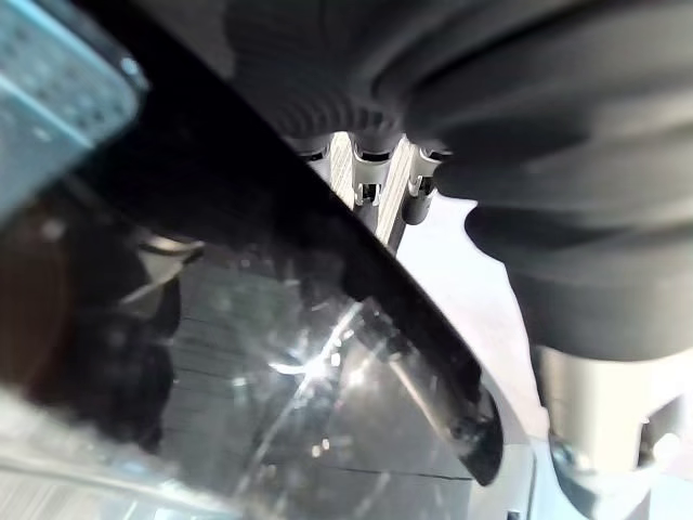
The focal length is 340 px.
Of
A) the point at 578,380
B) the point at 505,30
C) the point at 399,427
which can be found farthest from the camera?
the point at 399,427

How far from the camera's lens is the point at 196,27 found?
62mm

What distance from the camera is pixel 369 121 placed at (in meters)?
0.083

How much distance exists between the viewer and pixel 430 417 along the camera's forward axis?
3.81 inches

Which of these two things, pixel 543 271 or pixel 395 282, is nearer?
pixel 543 271

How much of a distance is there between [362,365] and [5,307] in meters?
0.072

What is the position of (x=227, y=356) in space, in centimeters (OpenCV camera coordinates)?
(-2.8, 1.7, 7.6)

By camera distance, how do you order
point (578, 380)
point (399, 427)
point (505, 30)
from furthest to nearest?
point (399, 427), point (578, 380), point (505, 30)

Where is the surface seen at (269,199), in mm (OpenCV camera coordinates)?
(-19, -18, 76)

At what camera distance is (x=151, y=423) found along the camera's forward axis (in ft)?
0.248

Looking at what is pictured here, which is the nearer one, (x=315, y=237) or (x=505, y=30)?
(x=505, y=30)

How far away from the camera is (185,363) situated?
2.83 inches

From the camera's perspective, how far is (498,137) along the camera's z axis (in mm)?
54

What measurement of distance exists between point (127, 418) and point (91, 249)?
0.121 ft

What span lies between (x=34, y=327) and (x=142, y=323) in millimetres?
19

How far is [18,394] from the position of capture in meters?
0.065

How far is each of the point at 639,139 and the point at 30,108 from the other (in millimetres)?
100

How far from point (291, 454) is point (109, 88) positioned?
9.0 cm

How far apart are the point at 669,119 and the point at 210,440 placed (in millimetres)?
101

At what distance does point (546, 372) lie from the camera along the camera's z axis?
7.3 cm

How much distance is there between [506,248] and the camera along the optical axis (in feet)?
0.208

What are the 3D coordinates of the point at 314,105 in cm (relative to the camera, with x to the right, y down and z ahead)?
(-0.9, -3.9, 7.6)

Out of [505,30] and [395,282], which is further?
[395,282]
